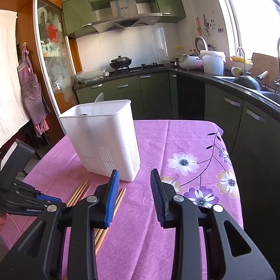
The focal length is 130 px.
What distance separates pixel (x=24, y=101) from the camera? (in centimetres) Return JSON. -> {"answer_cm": 91.3}
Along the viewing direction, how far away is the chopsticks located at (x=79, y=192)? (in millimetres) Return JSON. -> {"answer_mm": 259}
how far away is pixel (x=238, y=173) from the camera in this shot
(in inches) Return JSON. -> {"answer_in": 23.9}
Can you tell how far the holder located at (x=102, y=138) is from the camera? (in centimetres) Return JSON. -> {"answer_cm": 21.3}
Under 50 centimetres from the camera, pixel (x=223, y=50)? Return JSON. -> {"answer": false}
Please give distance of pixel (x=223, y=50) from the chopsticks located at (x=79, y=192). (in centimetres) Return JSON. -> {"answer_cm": 171.7}
